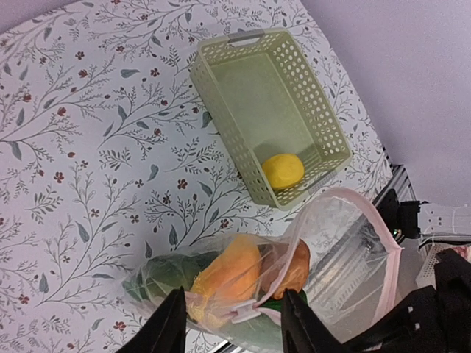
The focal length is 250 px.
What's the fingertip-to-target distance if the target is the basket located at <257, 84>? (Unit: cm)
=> Close to 45 centimetres.
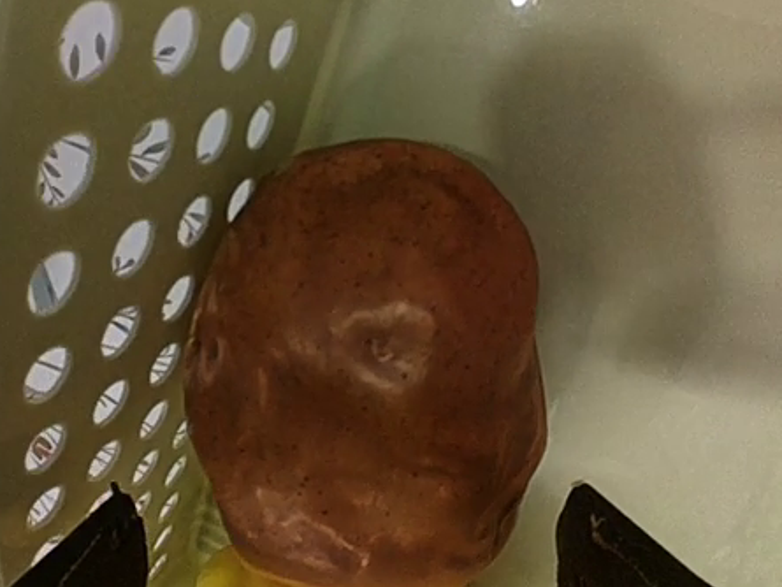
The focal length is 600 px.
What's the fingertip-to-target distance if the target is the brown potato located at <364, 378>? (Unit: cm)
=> Close to 4 centimetres.
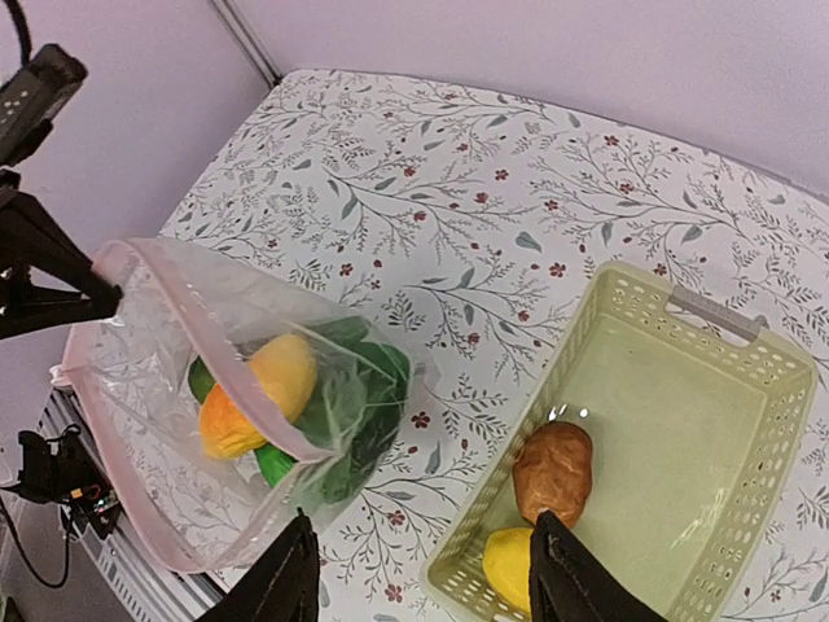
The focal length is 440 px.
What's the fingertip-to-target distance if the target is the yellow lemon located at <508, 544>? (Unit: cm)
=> Close to 25 centimetres.
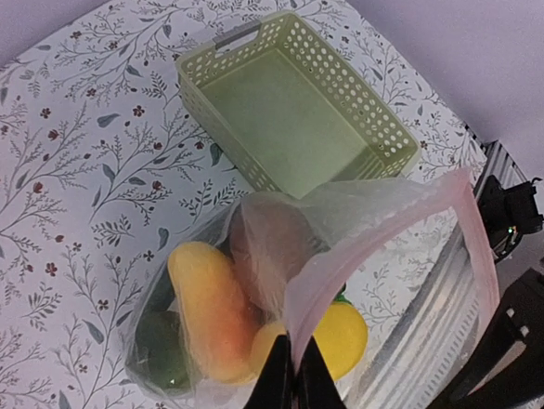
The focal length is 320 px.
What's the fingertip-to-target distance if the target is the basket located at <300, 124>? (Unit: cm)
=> Close to 40 centimetres.
